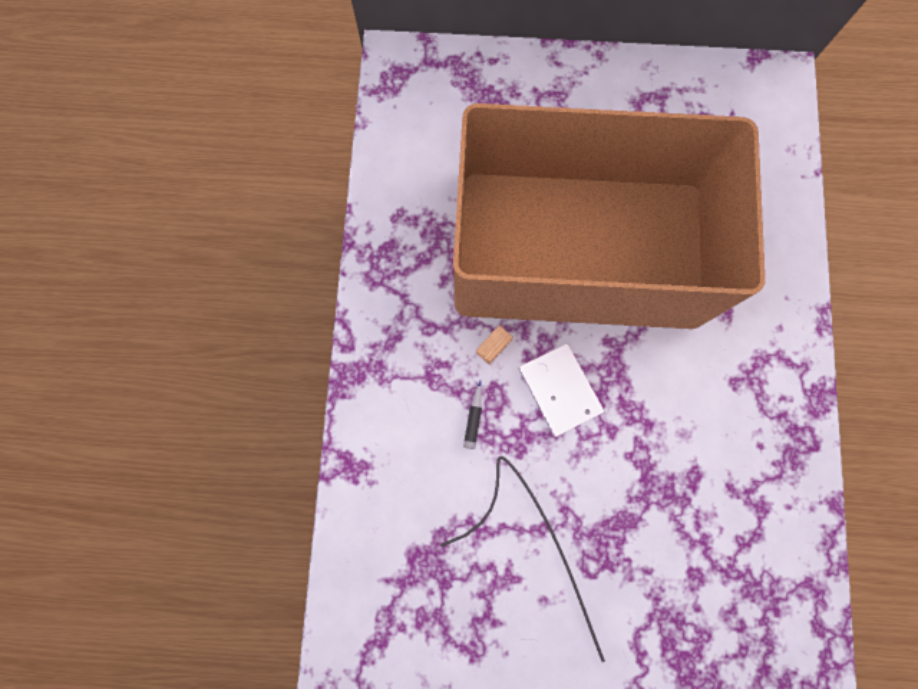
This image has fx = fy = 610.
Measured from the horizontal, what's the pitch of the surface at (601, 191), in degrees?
around 0°
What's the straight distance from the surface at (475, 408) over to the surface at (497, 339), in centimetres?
around 10 cm
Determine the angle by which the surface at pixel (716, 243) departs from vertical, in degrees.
around 0°
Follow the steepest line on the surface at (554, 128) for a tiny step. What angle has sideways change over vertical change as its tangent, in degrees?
around 0°
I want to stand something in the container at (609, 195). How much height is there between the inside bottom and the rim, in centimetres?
around 17 cm
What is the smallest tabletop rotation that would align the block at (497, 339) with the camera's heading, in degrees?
around 43°
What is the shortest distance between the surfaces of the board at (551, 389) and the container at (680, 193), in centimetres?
around 3 cm
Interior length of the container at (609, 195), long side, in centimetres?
around 34 cm
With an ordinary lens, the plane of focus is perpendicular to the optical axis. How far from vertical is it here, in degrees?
around 78°
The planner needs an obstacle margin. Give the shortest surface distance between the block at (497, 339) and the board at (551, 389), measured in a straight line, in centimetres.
around 3 cm
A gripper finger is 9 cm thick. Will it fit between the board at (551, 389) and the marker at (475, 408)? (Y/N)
N
